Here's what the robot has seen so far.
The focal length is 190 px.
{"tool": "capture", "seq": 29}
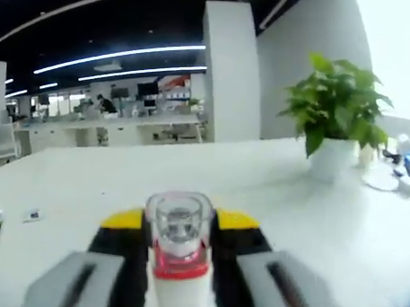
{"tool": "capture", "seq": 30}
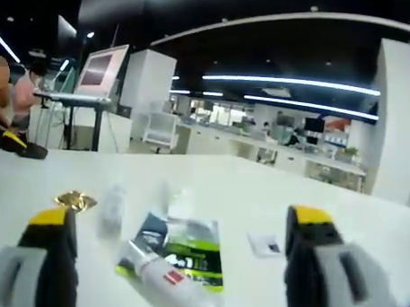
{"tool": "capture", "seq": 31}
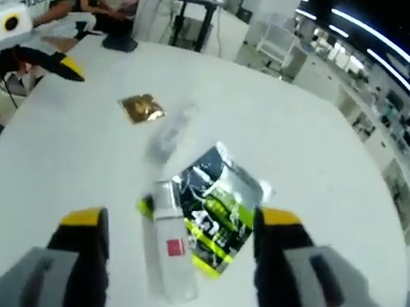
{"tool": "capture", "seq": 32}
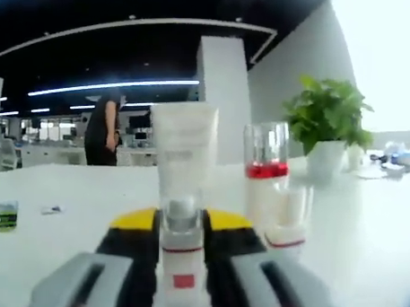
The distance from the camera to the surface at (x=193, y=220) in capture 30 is 0.3m.
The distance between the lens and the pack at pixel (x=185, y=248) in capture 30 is 0.2m.
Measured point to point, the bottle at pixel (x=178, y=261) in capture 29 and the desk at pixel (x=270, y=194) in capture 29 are 0.4m apart.
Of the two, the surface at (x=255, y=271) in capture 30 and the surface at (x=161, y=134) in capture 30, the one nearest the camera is the surface at (x=255, y=271) in capture 30.
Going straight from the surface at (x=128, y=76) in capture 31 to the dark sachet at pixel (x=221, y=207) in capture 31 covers 0.3m.
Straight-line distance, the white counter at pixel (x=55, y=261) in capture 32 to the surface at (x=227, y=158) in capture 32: 2.8m.
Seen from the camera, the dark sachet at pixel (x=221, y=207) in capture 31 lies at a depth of 0.2m.
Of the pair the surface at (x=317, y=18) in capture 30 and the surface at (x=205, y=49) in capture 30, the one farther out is the surface at (x=205, y=49) in capture 30.
